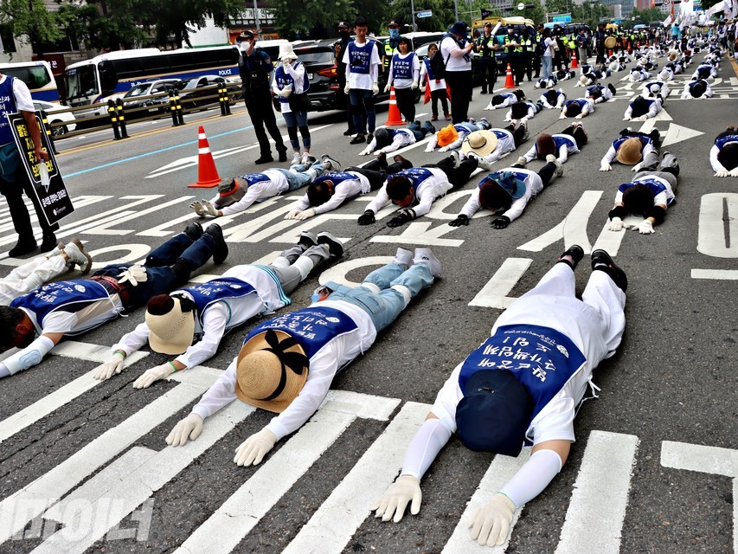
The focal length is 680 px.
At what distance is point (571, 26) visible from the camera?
42.0 metres

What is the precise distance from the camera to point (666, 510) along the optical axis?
2877mm

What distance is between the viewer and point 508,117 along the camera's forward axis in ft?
46.7

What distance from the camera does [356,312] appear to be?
4519 millimetres

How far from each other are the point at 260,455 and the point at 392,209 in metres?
5.16

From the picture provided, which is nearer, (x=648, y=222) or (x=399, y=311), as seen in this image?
(x=399, y=311)

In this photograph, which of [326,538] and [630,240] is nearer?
[326,538]

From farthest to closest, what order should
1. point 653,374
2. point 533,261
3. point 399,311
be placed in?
point 533,261
point 399,311
point 653,374

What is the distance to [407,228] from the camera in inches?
293

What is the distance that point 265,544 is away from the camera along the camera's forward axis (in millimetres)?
2956

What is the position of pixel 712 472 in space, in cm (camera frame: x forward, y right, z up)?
(308, 155, -88)

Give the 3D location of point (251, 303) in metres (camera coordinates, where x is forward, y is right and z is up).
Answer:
(5.32, -0.92, -0.21)

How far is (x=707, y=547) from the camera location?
266 cm

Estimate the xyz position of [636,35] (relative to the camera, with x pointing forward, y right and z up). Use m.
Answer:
(53.04, 20.83, 18.85)

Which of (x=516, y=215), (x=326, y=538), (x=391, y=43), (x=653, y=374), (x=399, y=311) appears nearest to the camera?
(x=326, y=538)

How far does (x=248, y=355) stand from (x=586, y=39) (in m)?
38.9

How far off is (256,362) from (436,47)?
510 inches

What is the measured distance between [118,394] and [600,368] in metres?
3.05

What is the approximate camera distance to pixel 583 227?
22.6 ft

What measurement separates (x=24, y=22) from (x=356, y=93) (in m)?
29.9

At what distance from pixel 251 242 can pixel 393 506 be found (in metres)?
4.97

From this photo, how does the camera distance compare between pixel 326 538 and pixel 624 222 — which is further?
pixel 624 222

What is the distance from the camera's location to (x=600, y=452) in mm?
3316
